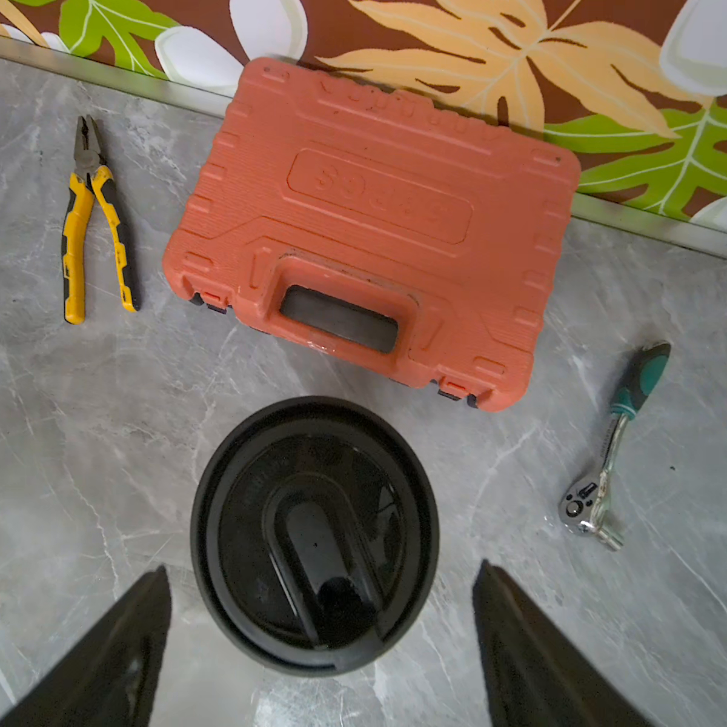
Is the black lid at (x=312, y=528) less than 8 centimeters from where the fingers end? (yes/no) Yes.
